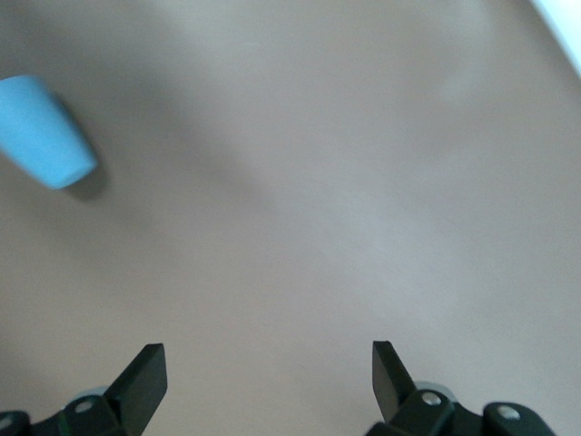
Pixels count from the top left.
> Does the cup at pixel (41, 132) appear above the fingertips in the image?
Yes.
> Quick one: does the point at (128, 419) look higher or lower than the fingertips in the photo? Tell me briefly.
The point at (128, 419) is lower in the photo.
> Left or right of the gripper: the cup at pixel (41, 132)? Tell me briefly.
Going by the photo, left.
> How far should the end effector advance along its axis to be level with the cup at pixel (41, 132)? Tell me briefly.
About 21.0 cm, forward only.
